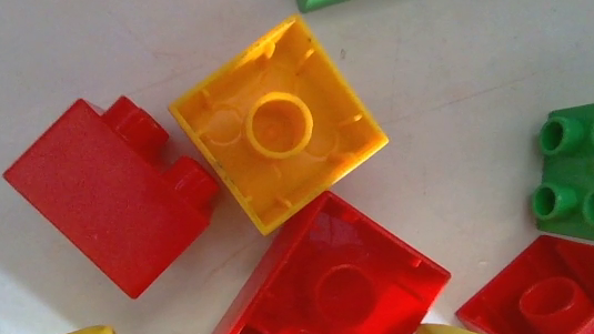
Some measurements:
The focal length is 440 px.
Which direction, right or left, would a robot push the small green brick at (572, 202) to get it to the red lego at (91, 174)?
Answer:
left
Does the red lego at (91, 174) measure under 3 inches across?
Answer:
yes
